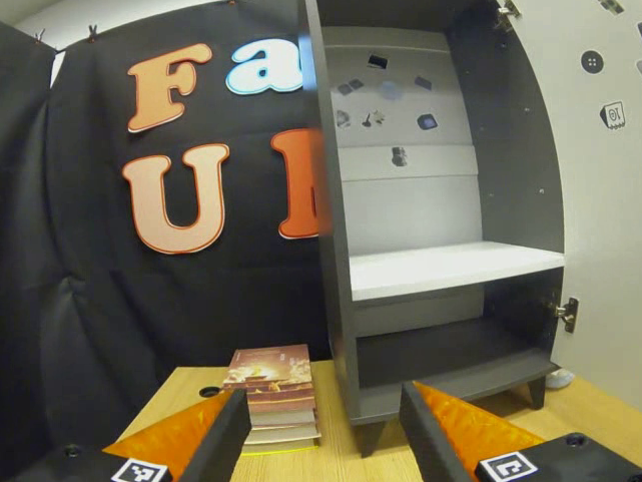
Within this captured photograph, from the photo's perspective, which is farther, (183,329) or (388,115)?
(183,329)

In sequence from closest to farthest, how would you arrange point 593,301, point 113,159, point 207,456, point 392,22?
1. point 207,456
2. point 593,301
3. point 392,22
4. point 113,159

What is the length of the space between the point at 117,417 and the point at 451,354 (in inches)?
38.25

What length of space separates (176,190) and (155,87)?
1.270 ft

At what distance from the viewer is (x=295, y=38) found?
814 mm

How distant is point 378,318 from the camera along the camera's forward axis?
25.44 inches

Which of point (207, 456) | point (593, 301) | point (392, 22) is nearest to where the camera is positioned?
point (207, 456)

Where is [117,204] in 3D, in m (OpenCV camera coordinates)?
(-0.585, -0.122, 0.796)

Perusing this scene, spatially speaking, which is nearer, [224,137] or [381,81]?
[381,81]

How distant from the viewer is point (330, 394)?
653 millimetres

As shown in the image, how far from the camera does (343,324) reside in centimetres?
35.6

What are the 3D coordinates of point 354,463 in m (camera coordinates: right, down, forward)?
(0.053, 0.414, 0.411)

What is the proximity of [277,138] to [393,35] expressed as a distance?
0.430 metres

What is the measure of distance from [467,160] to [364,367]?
0.543 metres

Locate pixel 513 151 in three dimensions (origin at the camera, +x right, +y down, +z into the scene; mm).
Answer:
(368, -197, 521)

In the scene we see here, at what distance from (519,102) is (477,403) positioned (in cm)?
66.0

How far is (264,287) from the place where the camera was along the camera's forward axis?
829 millimetres

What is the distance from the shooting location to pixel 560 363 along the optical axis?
1.239 feet

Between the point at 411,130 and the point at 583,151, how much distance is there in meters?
0.397

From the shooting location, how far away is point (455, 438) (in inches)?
3.45

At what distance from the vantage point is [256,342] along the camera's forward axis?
0.846m

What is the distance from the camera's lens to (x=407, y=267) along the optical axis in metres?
0.470

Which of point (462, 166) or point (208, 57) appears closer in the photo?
point (462, 166)
